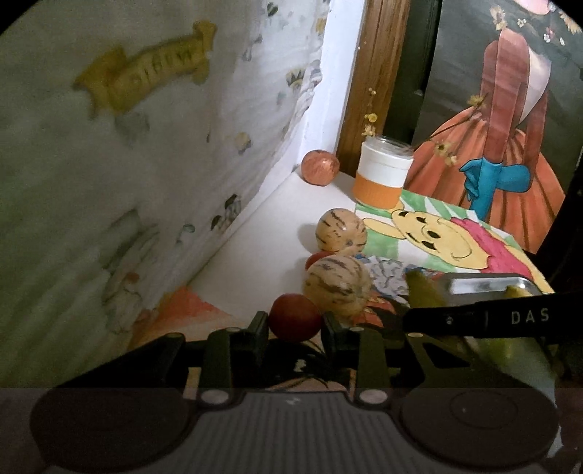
Prompt: Which lies at a shorter distance from the camera: pixel (231,307) or pixel (148,204)? Return JSON.
Response: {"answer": "pixel (148,204)"}

Prompt: Please compute the straight-line distance between pixel (190,88) and pixel (412,209). Answer in millimeters. Return JSON.
Response: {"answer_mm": 428}

Prompt: Camera-to-pixel (190,88) range in millimeters? Return JSON.
Response: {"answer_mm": 92}

Prompt: Which one is less deep in the scene, pixel (340,151) or pixel (468,282)? Return JSON.
Response: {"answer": "pixel (468,282)"}

Prompt: Pixel (77,244) — depth in millimeters? Return JSON.
Response: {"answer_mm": 65}

Prompt: I'd like the distance from the camera to pixel (412,209). Answer in millimeters. Return JSON.
Response: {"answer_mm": 438}

Prompt: Give me the direct distance from pixel (231,307) to pixel (148,204). Answer in millimeters. Return JSON.
Response: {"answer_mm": 120}

